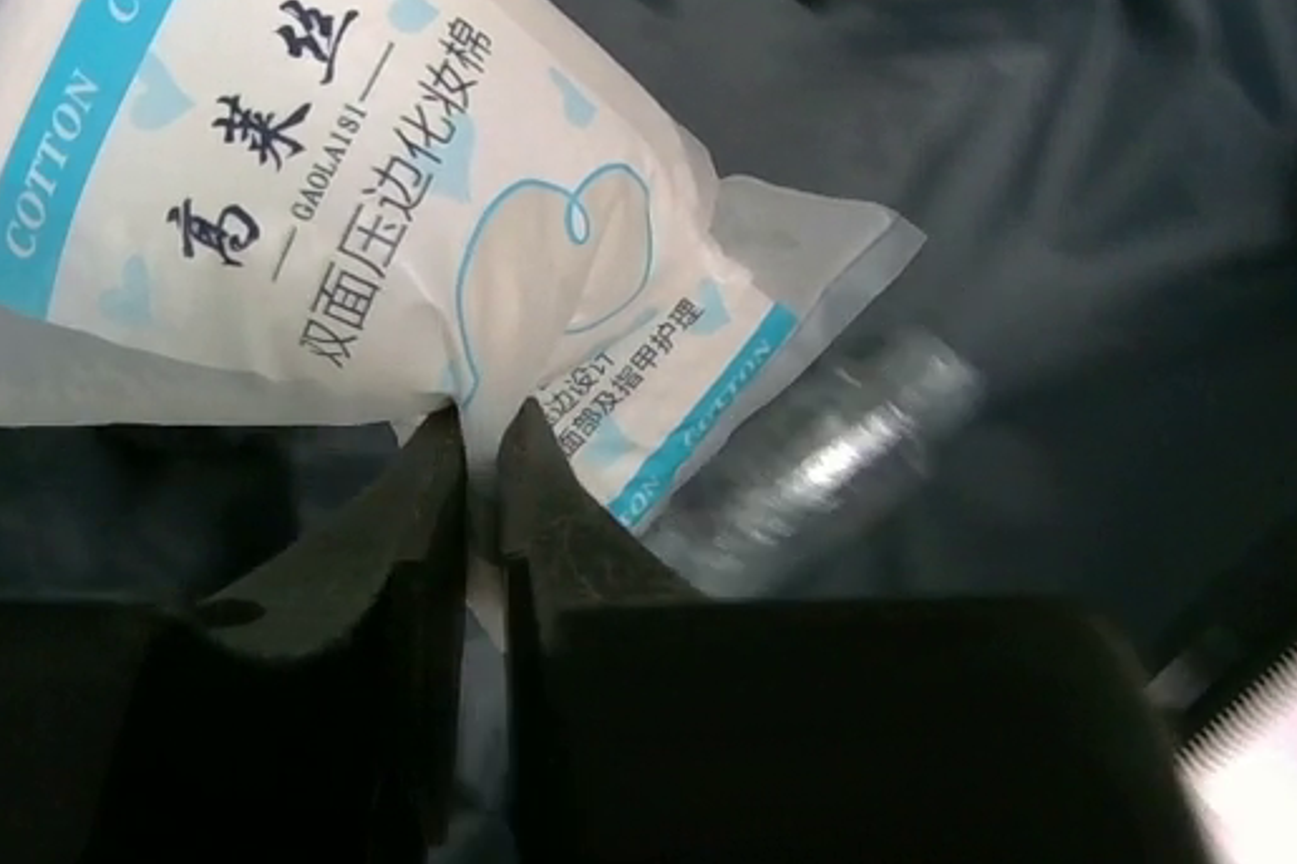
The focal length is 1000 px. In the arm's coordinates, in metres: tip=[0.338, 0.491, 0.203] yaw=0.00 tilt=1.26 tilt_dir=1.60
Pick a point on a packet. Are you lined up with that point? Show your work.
Packet: pixel (268, 159)
Spot straight below the gripper: (488, 420)
Offset right in the image ~ -0.021 m
Offset up in the image ~ 0.022 m
Image right, in the arm's axes = (cos(yaw), sin(yaw)) = (cos(0.00), sin(0.00)) = (1.000, 0.000)
Image up, in the arm's axes = (-sin(yaw), cos(yaw)) = (0.000, 1.000)
Move = offset right * image right + offset up * image up = -0.021 * (1.000, 0.000) + 0.022 * (0.000, 1.000) = (-0.021, 0.022) m
New position = tip + move = (0.338, 0.491) + (-0.021, 0.022) = (0.317, 0.513) m
Length of the move = sqrt((-0.021)**2 + 0.022**2) = 0.030 m
Lined up (within 0.02 m)? 0.030 >= 0.02, so no
